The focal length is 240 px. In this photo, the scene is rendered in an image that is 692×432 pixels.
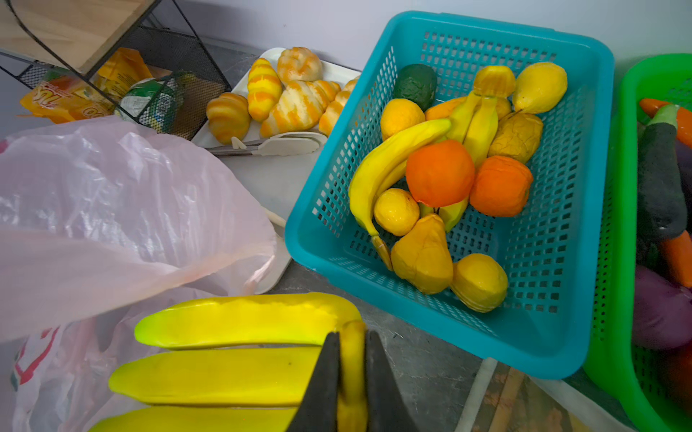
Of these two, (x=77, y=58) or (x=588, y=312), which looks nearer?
(x=588, y=312)

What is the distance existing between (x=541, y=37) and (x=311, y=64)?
1.059 ft

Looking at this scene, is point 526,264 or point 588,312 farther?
point 526,264

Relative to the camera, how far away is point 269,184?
383mm

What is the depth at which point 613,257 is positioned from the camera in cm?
21.1

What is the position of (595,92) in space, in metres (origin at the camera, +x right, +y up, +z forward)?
(0.262, 0.115, 0.257)

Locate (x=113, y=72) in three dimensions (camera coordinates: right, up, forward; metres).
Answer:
(-0.417, 0.224, 0.428)

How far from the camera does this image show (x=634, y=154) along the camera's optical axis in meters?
0.235

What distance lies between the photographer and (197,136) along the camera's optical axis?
428 millimetres

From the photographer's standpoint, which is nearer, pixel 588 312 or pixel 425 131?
pixel 588 312

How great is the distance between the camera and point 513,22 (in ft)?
1.042

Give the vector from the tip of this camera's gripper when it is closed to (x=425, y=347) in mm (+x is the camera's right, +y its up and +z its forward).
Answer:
(90, -102, 188)

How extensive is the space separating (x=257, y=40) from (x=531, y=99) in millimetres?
525

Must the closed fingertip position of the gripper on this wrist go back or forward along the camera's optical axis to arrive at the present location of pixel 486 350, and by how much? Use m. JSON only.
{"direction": "forward", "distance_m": 0.093}

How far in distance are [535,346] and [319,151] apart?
1.114ft

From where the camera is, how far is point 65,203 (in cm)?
14.2

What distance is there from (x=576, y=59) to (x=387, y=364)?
0.396 meters

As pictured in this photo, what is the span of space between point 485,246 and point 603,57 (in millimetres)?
235

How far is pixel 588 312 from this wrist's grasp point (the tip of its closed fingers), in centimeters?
21.1

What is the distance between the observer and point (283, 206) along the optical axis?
365 millimetres

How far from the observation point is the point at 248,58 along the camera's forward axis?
508 millimetres

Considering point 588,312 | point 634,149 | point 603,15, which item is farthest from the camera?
point 603,15

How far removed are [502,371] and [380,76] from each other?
1.180 feet

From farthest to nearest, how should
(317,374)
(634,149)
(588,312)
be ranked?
(634,149)
(588,312)
(317,374)

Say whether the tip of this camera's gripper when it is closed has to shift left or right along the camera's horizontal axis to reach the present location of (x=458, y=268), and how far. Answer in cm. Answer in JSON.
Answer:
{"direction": "right", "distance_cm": 12.2}

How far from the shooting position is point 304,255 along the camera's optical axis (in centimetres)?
23.1

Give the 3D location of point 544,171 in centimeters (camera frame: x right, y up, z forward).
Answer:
(23.2, 4.1, 28.8)
